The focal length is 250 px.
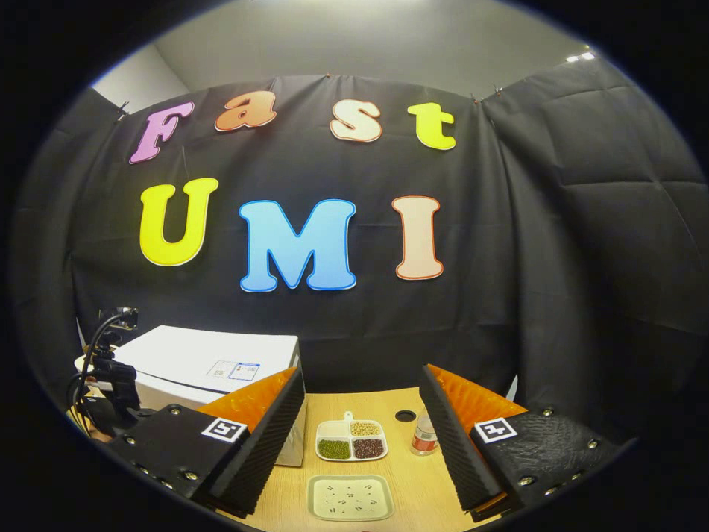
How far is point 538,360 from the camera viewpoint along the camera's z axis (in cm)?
48.7

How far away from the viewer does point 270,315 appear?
654 mm

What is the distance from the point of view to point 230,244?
62.9 cm

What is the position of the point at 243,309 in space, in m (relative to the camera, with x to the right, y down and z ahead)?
(-0.330, 0.143, 0.640)

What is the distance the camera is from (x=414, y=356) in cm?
72.1

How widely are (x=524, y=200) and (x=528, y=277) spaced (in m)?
0.29

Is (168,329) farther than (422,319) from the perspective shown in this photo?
No

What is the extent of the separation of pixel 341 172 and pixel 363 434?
2.667 feet

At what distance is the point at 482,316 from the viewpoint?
2.337 ft

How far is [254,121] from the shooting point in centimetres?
61.5

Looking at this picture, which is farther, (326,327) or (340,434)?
(326,327)

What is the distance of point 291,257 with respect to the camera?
662mm

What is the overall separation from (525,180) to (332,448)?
1.02 m

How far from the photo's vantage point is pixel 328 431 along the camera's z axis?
42.9 centimetres

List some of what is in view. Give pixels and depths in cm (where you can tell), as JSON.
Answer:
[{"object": "wooden table", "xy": [422, 482]}, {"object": "pale green tray", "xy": [350, 497]}, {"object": "microwave", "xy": [206, 362], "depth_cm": 34.6}]

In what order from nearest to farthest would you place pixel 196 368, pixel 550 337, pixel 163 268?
pixel 196 368, pixel 550 337, pixel 163 268

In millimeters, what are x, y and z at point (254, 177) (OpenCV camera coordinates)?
(-306, -304, 633)

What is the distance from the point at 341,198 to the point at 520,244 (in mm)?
582
